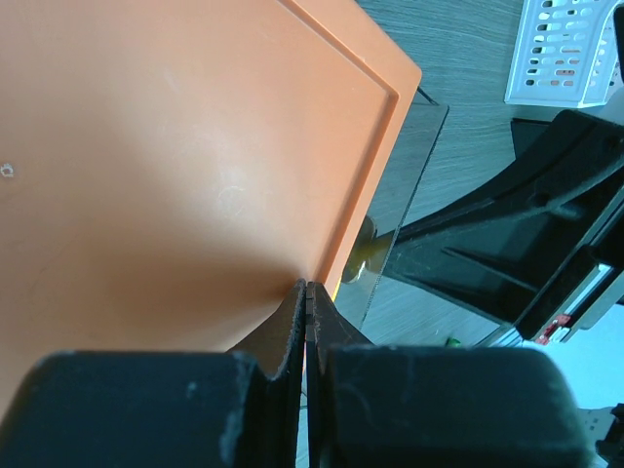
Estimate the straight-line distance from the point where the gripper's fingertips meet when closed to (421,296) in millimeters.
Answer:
401

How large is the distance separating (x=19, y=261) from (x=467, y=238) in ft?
0.523

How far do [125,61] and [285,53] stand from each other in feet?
0.133

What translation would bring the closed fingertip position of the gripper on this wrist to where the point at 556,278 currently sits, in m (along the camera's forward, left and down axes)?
(0.021, -0.112, 0.001)

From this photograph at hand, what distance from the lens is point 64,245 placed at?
79mm

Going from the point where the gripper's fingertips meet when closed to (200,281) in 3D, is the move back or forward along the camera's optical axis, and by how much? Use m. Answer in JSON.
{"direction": "back", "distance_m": 0.044}

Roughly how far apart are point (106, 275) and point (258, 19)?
0.230 feet

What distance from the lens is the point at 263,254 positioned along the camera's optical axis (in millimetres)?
116

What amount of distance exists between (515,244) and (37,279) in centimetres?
17.5

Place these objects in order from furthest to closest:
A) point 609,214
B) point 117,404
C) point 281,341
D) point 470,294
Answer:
1. point 470,294
2. point 609,214
3. point 281,341
4. point 117,404

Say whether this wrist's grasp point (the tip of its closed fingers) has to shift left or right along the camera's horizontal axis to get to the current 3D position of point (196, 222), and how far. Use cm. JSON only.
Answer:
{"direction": "left", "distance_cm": 2.6}

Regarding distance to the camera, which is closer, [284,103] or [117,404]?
[117,404]

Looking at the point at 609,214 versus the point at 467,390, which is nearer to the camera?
the point at 467,390

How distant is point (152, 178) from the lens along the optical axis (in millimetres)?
86

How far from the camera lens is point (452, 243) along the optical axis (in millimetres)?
173

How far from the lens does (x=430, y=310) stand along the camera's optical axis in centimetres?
54.9

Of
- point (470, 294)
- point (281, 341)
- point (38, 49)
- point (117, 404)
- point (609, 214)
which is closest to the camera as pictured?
point (117, 404)

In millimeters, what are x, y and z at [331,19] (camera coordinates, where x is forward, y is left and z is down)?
(103, -5, -59)

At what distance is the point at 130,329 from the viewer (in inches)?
3.73

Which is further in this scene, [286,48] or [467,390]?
[286,48]

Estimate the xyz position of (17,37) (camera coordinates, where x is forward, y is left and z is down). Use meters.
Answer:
(0.068, 0.053, -0.036)

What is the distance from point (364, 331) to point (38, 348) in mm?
394

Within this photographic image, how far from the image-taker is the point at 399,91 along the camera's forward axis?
0.127 metres

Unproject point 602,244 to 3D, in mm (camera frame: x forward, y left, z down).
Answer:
(160, -122, 3)

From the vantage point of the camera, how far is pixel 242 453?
0.113 ft

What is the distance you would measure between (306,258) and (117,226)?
0.062 metres

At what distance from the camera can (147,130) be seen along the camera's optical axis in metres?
0.082
